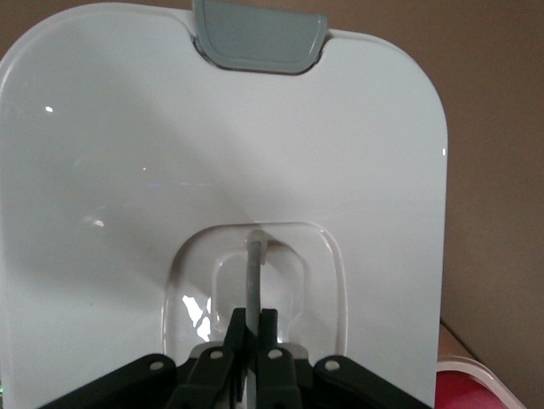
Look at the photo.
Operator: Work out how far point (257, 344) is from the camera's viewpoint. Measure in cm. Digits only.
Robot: 13.0
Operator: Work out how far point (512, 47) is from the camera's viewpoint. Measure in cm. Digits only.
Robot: 41.6
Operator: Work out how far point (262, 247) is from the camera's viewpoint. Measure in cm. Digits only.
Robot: 19.3
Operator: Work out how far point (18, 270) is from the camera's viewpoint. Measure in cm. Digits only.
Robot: 16.5
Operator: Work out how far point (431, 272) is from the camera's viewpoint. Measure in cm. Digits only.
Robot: 21.9
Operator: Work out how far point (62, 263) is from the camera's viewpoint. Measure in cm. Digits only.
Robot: 17.2
